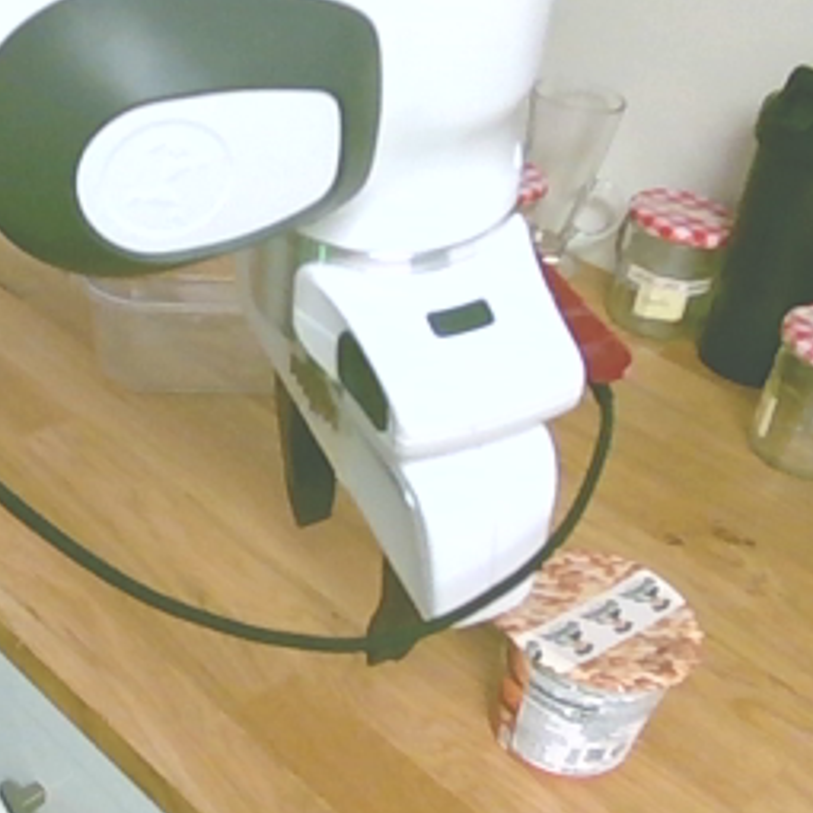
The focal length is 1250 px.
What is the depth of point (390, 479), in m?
0.430
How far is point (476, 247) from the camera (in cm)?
38.7
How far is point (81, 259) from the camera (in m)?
0.331
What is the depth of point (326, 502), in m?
0.586
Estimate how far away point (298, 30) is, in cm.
30.3
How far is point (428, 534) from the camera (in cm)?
39.5
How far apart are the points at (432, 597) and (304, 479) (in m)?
0.163
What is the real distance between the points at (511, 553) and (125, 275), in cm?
16.1
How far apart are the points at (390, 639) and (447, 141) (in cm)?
22.6
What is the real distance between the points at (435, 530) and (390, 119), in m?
0.128
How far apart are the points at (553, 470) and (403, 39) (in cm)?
14.4
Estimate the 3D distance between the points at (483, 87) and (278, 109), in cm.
6.9
